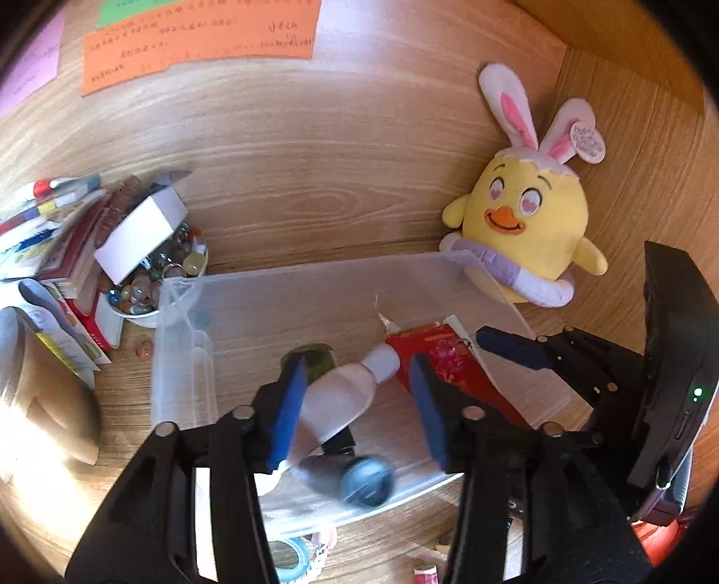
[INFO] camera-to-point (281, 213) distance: 27.1 centimetres.
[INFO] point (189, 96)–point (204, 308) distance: 17.6 centimetres.
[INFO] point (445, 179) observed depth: 31.3 centimetres.
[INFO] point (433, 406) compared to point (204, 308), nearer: Point (433, 406).
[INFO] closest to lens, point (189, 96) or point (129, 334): Point (189, 96).
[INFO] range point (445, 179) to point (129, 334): 39.3 centimetres.
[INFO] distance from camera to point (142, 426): 14.8 centimetres.
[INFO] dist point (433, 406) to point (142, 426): 21.9 centimetres.
